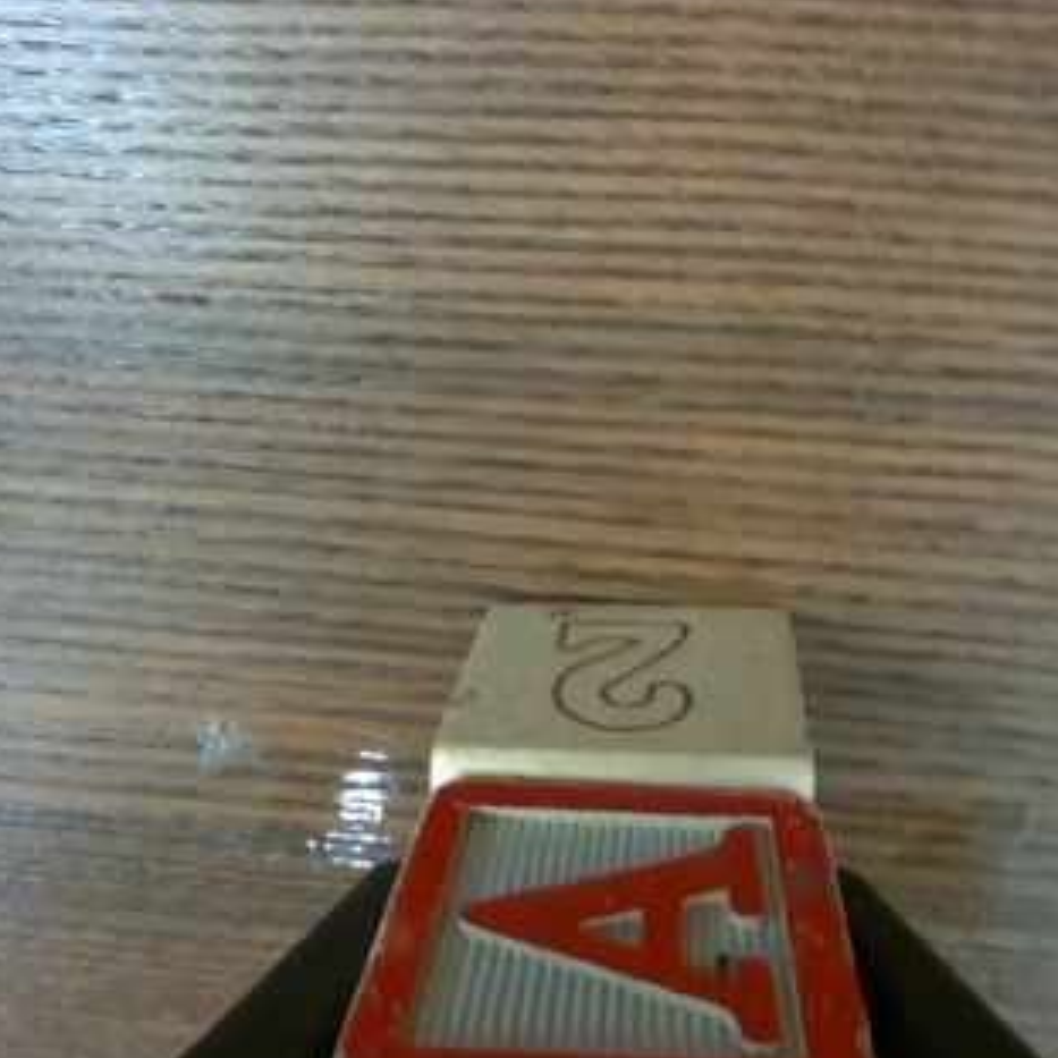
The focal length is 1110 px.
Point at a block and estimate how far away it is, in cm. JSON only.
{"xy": [607, 988], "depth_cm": 6.9}
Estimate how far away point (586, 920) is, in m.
0.075
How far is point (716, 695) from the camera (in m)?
0.097
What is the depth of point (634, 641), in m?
0.106
